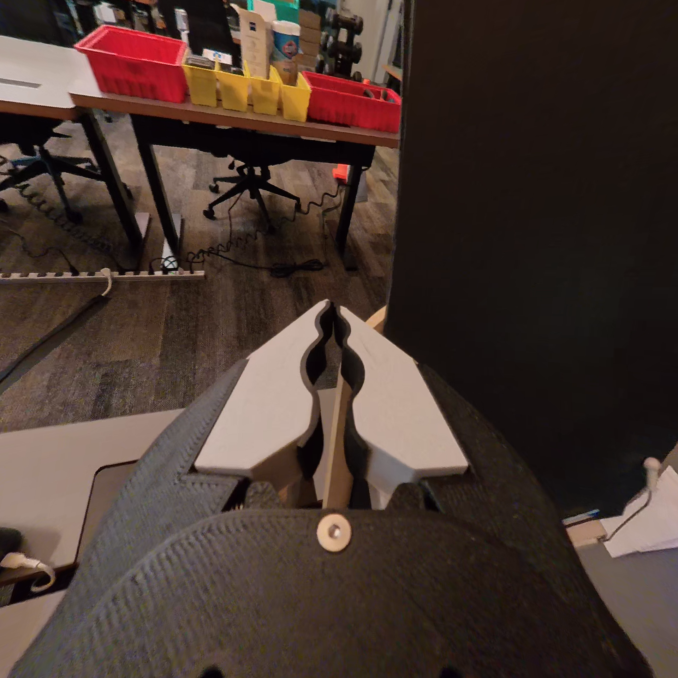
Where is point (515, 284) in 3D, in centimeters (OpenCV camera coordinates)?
(8.7, -2.7, 14.1)

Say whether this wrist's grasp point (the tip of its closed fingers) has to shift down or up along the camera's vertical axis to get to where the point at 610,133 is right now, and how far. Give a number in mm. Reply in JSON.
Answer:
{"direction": "up", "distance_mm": 79}

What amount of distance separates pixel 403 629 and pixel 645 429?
29.6cm

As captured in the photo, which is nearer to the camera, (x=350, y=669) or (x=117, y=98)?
(x=350, y=669)

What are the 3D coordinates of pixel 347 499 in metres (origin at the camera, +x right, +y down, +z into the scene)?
(0.006, 0.105, 0.186)

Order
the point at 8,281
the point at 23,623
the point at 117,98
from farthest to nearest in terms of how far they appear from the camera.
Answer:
the point at 8,281
the point at 117,98
the point at 23,623

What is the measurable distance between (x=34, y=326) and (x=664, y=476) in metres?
1.983

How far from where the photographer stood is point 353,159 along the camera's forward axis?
1289 millimetres

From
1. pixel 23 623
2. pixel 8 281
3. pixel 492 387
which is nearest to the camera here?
pixel 492 387

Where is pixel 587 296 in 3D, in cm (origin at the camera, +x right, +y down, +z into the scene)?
(13.6, -2.3, 15.6)

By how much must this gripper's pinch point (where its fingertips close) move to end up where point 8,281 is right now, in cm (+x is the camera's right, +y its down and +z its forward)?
(-150.3, -24.8, 114.1)

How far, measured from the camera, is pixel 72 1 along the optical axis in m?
2.174

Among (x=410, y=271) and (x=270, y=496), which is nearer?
(x=270, y=496)

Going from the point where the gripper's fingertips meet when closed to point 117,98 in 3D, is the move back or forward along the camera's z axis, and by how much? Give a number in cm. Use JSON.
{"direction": "forward", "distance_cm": 75.1}

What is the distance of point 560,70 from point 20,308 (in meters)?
1.839

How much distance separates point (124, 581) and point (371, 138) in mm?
1426

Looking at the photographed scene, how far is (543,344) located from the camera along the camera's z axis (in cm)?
16.0

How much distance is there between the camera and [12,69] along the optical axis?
39.24 inches

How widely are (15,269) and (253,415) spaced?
6.598 feet

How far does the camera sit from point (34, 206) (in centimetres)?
165.9

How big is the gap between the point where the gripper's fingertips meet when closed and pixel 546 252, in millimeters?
106

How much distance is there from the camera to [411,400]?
8.2 cm

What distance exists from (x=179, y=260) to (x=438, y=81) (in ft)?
5.896

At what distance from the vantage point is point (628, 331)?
0.571 feet

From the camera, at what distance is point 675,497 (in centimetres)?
46.6

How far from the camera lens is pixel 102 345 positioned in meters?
1.192

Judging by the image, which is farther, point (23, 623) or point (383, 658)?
point (23, 623)
